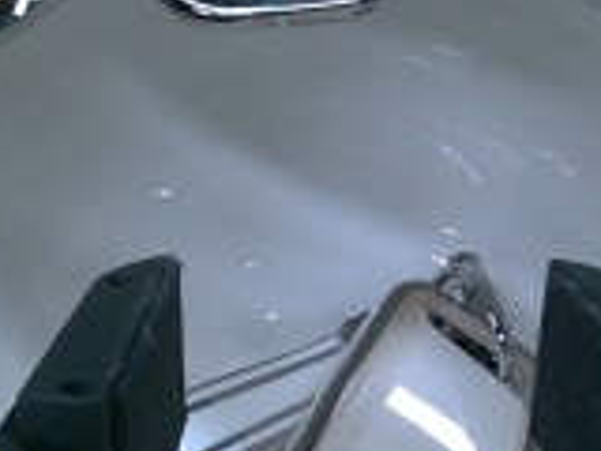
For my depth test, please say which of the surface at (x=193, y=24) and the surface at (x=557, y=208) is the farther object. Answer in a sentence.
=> It's the surface at (x=557, y=208).
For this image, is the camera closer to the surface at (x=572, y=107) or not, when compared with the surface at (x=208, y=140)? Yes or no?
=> Yes.
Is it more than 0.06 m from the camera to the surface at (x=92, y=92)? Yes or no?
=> Yes.
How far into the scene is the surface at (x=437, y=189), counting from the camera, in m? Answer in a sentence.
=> The depth is 0.154 m.
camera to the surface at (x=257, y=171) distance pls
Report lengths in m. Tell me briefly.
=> 0.158 m.
